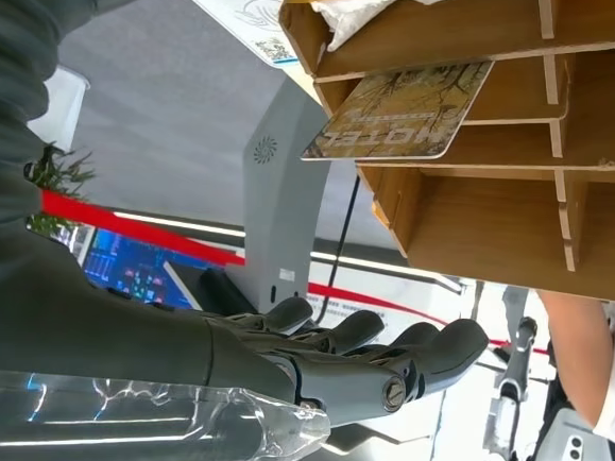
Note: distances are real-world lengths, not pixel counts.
the point at 426,233 distance from the point at 496,133 - 0.099 metres
depth of the point at 238,307 - 1.325 metres
the point at 576,262 distance from lens - 0.251 metres
camera-to-point at 496,133 distance - 0.222 metres
the point at 535,139 depth value - 0.208 metres
measured depth of the point at 513,438 - 1.718 metres
real distance the point at 516,184 to the point at 238,307 - 1.110 metres
the point at 516,184 depth (from camera) - 0.289 metres
